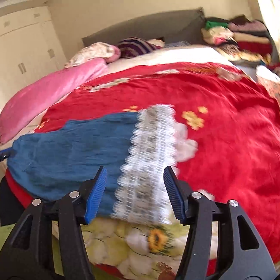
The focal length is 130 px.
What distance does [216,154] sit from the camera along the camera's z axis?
0.553ft

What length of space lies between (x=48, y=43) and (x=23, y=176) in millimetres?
3051

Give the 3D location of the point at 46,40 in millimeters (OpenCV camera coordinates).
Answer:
(-1927, -2099, 1649)

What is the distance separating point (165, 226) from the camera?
125mm

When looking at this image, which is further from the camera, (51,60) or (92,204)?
(51,60)

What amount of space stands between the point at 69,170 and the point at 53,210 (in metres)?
0.175

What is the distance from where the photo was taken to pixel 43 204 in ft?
0.195

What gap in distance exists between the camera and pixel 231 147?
0.550 feet

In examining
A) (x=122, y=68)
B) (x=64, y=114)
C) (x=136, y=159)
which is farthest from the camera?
(x=122, y=68)

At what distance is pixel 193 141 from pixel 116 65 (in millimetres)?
1258

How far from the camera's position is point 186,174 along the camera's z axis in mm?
162

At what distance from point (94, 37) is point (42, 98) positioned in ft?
6.253

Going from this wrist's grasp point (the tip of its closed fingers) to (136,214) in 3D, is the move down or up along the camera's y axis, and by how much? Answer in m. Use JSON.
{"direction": "down", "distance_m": 0.047}

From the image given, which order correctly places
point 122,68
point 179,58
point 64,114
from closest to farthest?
point 64,114
point 179,58
point 122,68

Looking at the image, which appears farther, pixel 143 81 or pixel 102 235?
pixel 143 81

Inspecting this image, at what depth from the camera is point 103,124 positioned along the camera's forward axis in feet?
0.882

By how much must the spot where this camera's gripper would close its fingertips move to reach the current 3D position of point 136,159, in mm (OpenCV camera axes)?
(-1, -6, 62)

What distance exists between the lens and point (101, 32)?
1669 mm

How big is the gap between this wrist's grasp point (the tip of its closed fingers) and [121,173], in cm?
6.0

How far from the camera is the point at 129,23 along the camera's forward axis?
1.497m

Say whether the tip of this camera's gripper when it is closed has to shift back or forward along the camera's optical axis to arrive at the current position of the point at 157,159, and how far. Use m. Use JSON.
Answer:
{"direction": "forward", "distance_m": 0.046}

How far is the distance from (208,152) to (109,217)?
0.520ft

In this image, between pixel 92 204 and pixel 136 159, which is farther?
pixel 136 159

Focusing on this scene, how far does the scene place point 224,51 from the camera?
0.970m

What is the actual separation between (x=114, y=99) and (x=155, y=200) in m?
0.343

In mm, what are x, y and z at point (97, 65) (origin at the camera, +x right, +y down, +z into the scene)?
(-345, -617, 944)

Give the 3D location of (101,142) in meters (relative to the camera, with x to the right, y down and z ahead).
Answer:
(-0.070, 0.005, 0.235)
